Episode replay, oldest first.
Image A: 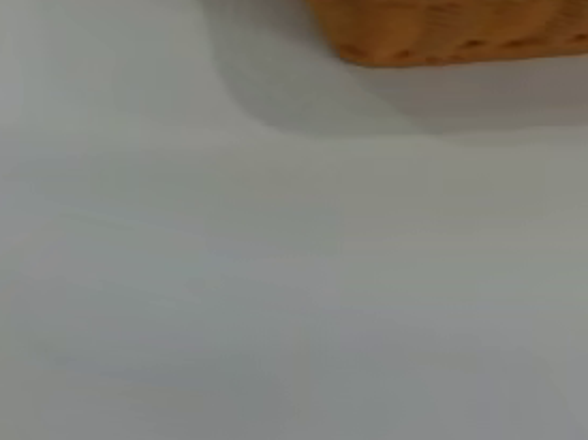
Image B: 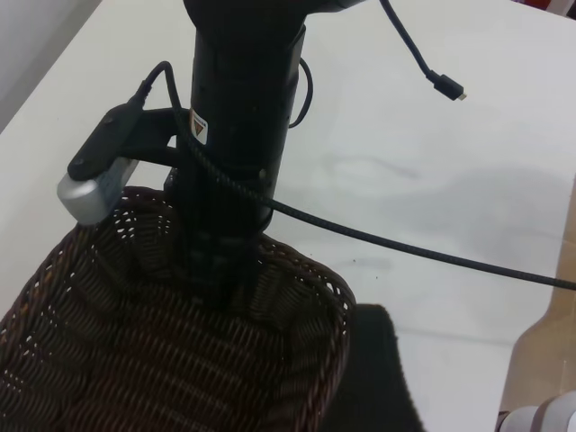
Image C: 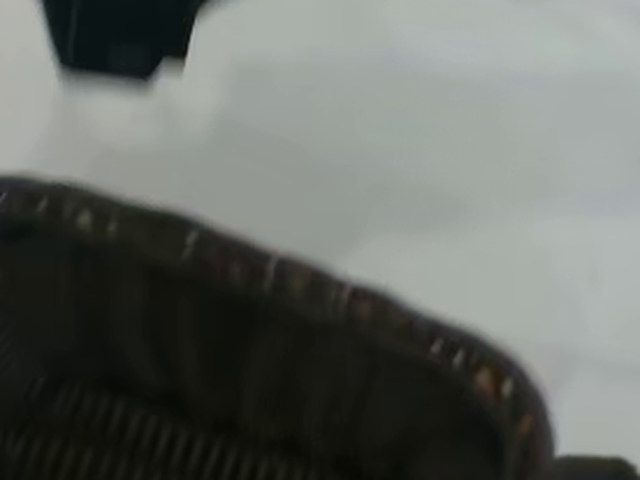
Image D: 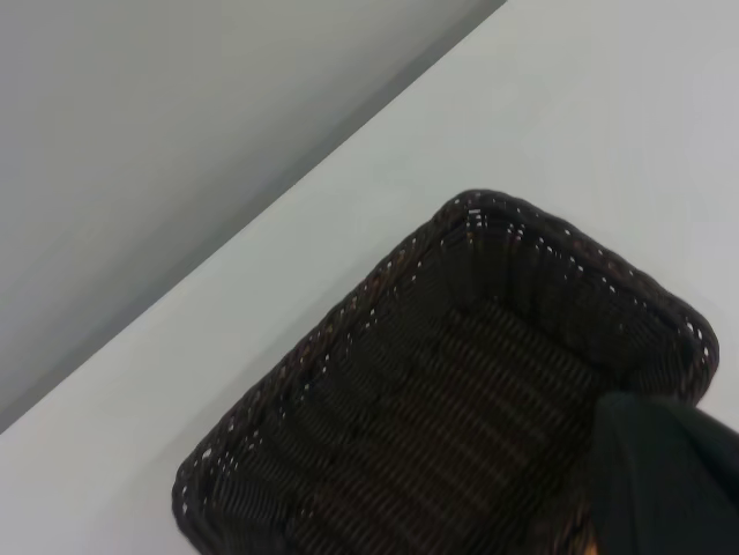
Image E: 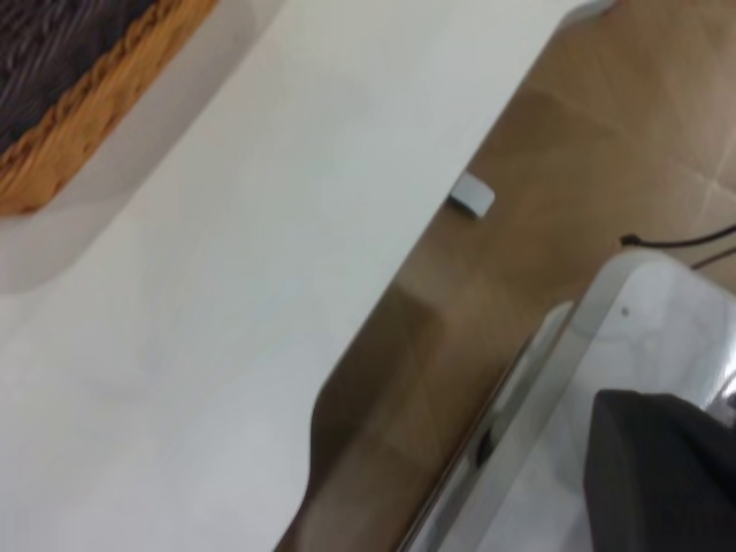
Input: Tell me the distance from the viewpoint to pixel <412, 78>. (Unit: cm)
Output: 45.3 centimetres
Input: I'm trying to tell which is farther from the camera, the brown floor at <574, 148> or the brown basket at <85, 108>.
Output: The brown floor
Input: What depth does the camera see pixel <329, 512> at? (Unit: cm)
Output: 110.6 centimetres
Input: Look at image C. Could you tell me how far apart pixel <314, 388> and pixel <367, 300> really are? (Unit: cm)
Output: 5.1 centimetres
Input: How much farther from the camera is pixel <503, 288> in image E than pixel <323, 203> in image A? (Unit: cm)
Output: 82.2 centimetres
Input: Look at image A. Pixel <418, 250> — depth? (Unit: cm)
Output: 43.9 centimetres
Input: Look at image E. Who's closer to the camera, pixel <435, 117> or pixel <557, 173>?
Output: Pixel <435, 117>
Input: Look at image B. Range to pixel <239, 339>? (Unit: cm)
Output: 48.7 centimetres
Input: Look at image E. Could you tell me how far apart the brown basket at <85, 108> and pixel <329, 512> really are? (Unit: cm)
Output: 88.5 centimetres
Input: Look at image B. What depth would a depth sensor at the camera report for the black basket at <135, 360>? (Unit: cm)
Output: 47.4 centimetres
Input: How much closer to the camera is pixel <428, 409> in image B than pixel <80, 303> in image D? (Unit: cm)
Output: 20.9 centimetres
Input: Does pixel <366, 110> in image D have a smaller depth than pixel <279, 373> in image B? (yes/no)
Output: No
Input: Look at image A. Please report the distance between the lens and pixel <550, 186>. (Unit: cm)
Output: 45.9 centimetres
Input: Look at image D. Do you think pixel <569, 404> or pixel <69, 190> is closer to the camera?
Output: Pixel <569, 404>
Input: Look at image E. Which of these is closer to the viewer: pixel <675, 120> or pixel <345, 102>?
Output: Pixel <345, 102>
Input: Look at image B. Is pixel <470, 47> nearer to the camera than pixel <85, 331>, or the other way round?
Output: Pixel <85, 331>
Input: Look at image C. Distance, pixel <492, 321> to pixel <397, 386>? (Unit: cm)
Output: 10.8 centimetres
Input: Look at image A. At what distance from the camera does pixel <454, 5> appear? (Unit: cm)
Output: 42.1 centimetres
